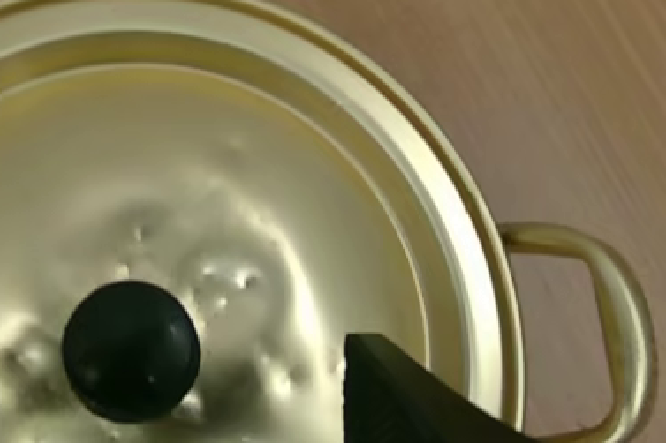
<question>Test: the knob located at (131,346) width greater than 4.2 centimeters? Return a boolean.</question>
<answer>false</answer>
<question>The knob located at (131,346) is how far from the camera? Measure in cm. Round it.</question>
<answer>12 centimeters</answer>
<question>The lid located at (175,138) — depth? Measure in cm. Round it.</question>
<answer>16 centimeters</answer>
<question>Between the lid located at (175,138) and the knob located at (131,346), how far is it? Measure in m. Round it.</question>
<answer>0.06 meters</answer>
